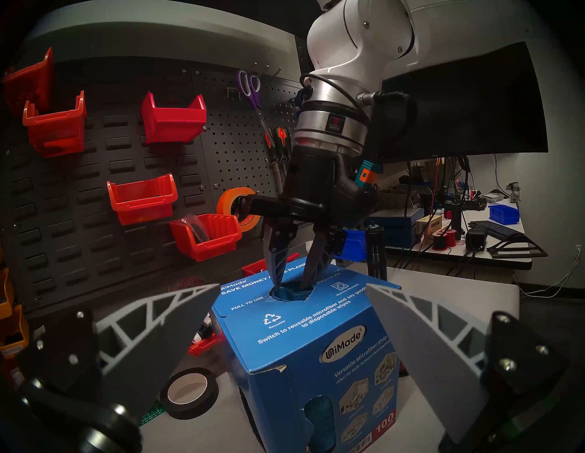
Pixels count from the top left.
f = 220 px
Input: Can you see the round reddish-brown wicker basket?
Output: No
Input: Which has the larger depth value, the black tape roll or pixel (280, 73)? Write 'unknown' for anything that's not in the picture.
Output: Pixel (280, 73)
